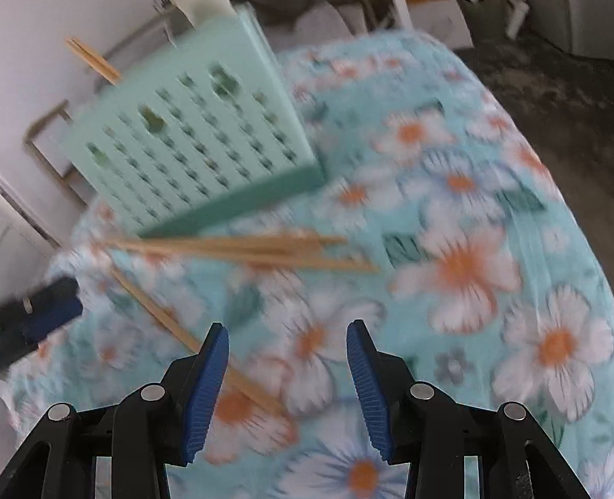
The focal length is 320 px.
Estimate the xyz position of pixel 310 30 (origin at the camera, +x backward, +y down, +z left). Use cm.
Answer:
(-115.3, -94.6, -2.7)

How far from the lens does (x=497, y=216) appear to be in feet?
0.514

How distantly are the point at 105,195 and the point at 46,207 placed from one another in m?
1.460

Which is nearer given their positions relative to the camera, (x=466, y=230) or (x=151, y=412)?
(x=151, y=412)

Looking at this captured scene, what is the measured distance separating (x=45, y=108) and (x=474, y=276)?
1.822 meters

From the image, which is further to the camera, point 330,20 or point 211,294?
point 330,20

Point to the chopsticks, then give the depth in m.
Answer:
[249,249], 0.216 m

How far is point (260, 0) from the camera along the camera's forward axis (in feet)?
4.726

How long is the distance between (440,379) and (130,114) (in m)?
0.242

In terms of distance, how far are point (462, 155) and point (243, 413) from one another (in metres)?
0.206

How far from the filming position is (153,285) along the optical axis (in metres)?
0.232

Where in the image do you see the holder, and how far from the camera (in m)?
(197, 139), 0.206 m

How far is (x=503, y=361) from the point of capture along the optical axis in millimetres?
115

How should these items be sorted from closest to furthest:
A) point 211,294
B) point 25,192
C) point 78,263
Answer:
point 211,294, point 78,263, point 25,192

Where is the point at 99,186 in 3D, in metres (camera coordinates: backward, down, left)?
(-0.226, -0.054, 0.173)

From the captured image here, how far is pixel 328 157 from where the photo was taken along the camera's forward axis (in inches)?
9.80

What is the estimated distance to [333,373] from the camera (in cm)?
14.4

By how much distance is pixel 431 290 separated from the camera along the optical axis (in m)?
0.152

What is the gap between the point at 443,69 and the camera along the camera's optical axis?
0.284 metres
